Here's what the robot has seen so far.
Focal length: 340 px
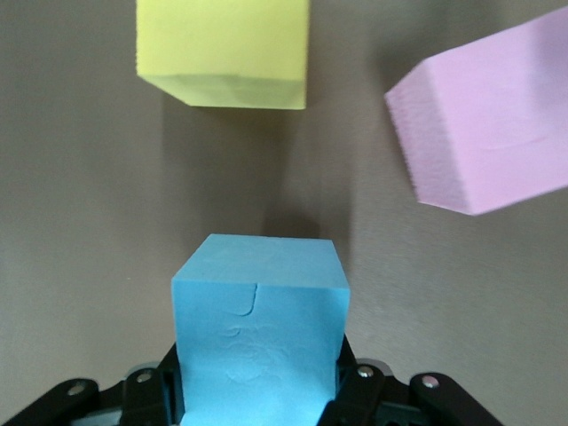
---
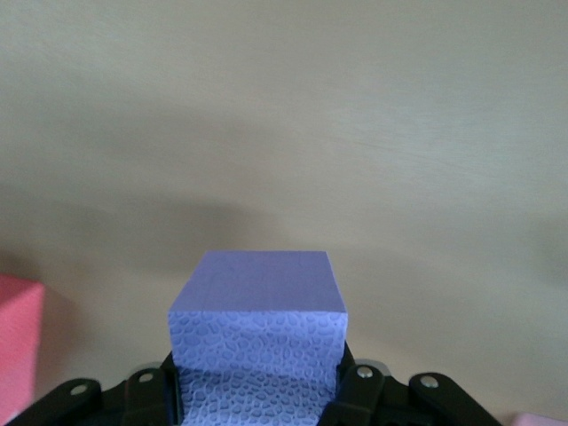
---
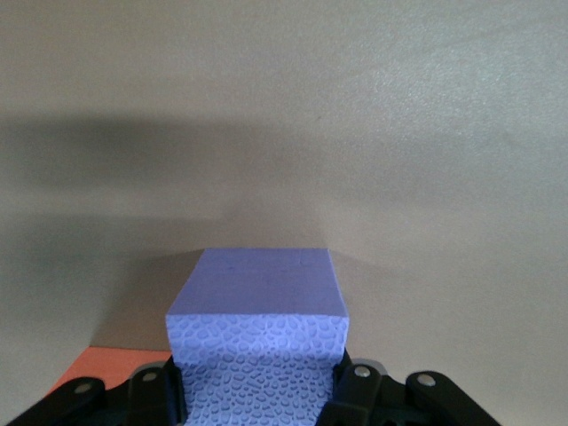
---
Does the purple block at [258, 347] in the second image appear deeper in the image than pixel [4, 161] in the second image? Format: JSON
{"answer": false}
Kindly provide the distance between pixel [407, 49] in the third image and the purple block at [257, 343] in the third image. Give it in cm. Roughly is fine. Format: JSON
{"answer_cm": 13}
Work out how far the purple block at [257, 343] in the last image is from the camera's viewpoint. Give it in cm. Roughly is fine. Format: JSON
{"answer_cm": 11}
